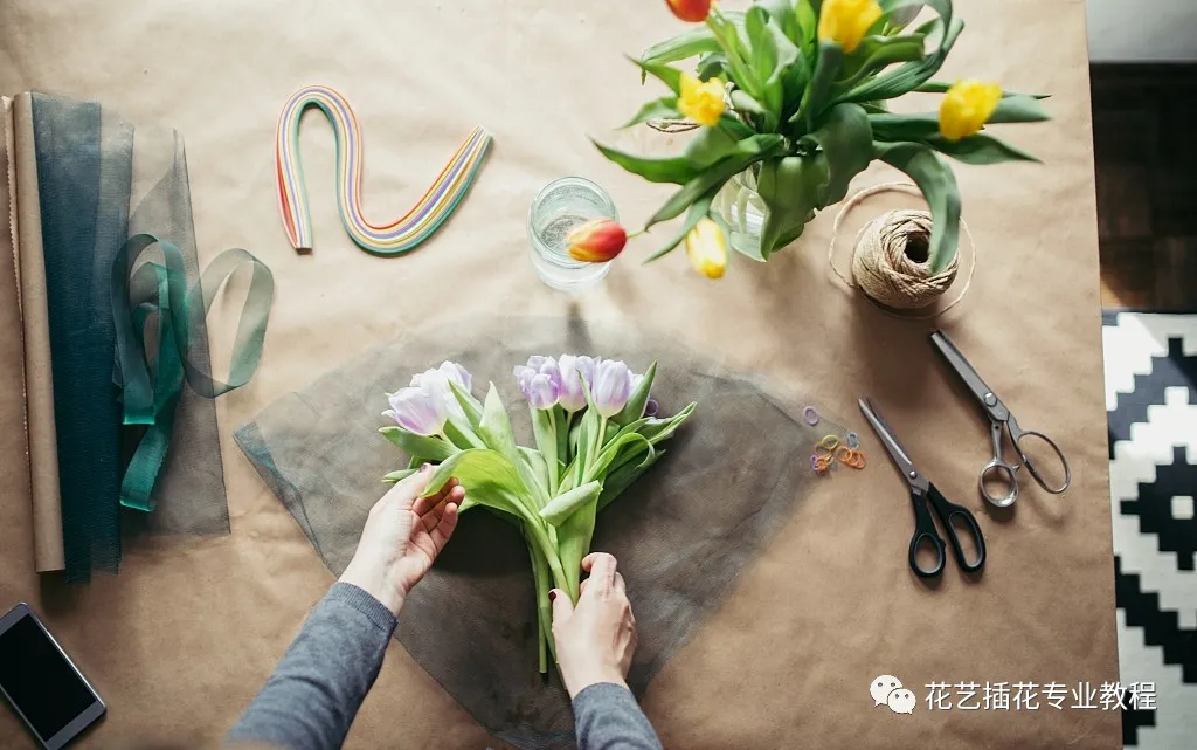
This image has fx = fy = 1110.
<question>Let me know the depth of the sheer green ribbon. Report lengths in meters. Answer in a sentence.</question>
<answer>Along the camera's viewing axis, the sheer green ribbon is 1.079 meters out.</answer>
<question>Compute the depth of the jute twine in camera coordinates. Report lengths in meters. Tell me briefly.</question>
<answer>The scene depth at the jute twine is 1.018 meters.</answer>
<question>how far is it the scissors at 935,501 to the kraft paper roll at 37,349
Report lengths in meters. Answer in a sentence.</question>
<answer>Measured point to point, the scissors at 935,501 and the kraft paper roll at 37,349 are 0.877 meters apart.</answer>
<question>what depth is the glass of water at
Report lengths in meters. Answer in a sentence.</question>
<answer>The camera sees the glass of water at a depth of 1.088 meters.</answer>
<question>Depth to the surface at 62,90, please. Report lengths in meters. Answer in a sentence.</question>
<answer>The picture puts the surface at 62,90 at a depth of 1.099 meters.</answer>
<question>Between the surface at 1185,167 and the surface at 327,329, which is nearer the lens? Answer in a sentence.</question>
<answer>Comparing the surface at 327,329 with the surface at 1185,167, the nearer to the camera is the surface at 327,329.</answer>
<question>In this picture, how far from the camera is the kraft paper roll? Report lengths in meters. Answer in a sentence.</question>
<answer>The kraft paper roll has a depth from the camera of 1.048 meters.</answer>
